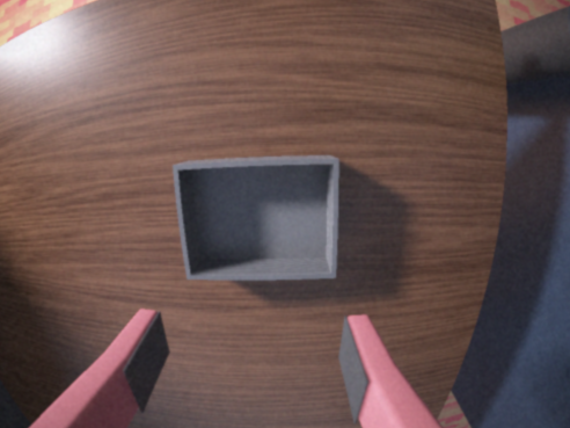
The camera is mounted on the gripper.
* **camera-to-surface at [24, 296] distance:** 28 cm
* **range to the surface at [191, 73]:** 21 cm
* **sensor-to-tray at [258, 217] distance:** 24 cm
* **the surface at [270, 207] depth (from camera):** 24 cm
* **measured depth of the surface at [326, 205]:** 24 cm
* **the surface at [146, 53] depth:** 21 cm
